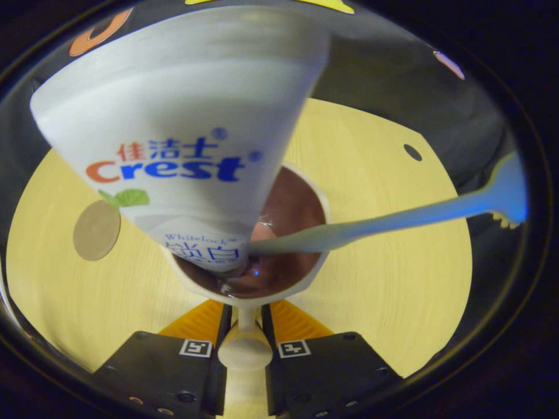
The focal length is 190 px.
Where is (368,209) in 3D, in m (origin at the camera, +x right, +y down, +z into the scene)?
(0.122, -0.001, 0.233)

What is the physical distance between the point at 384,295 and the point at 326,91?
1.517 feet

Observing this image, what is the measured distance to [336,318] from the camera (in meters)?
0.161

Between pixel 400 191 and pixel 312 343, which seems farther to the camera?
pixel 400 191

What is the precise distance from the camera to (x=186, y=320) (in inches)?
3.21

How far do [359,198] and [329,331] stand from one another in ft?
0.656

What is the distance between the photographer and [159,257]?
0.526 feet

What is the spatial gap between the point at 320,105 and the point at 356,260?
37.4cm

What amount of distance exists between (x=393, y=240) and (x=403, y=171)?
16.8 cm

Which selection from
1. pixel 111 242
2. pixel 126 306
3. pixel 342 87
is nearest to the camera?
pixel 126 306

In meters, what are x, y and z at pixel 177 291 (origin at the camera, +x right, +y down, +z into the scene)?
(-0.098, 0.093, 0.148)

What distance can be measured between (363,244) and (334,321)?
105 millimetres

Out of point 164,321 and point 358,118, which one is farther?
point 358,118

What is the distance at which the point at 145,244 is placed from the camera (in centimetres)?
16.3

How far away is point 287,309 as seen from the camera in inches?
4.22

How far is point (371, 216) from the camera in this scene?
0.228m

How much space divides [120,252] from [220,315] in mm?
157

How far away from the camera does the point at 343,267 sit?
19.0cm

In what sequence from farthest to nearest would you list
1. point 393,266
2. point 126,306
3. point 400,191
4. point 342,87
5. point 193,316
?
point 342,87 → point 400,191 → point 393,266 → point 126,306 → point 193,316

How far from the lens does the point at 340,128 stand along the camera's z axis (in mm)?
319

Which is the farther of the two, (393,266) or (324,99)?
(324,99)

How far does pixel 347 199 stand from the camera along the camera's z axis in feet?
0.774

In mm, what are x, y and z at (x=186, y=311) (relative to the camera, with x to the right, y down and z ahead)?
(-87, 115, 140)
